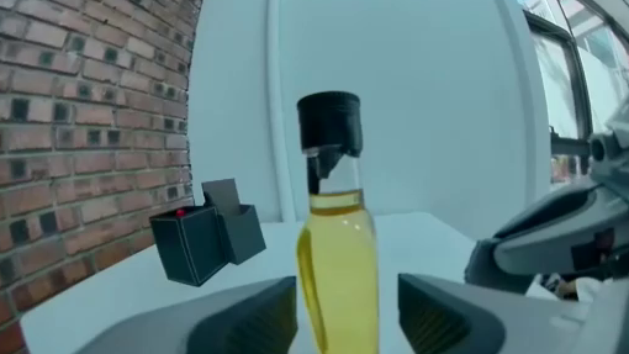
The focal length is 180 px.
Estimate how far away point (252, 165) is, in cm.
56.8
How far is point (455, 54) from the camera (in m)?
0.480
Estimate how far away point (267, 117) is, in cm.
54.5
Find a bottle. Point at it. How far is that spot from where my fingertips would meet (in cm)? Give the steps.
Where the fingertips would meet: at (352, 269), depth ≈ 11.0 cm
Bottle: at (337, 268), depth ≈ 8.1 cm
Forward = object depth - fingertip depth = 8.1 - 11.0 = -2.9 cm
Right of the fingertips ≈ -0.9 cm
Down from the fingertips ≈ -1.5 cm
Straight-line distance = √(forward² + right² + down²) = √((-2.9)² + (-0.9)² + (-1.5)²) = 3.4 cm
